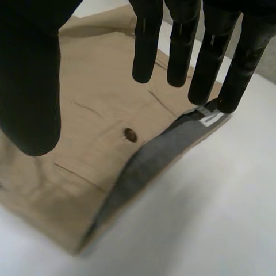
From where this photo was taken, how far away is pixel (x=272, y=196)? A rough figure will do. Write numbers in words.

three hundred nine millimetres

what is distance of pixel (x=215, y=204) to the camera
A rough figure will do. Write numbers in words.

two hundred eighty-four millimetres

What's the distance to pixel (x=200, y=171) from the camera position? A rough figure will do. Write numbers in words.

three hundred eleven millimetres

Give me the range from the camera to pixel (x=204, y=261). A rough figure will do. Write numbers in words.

two hundred forty millimetres

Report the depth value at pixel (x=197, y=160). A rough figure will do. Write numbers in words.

three hundred twenty-two millimetres

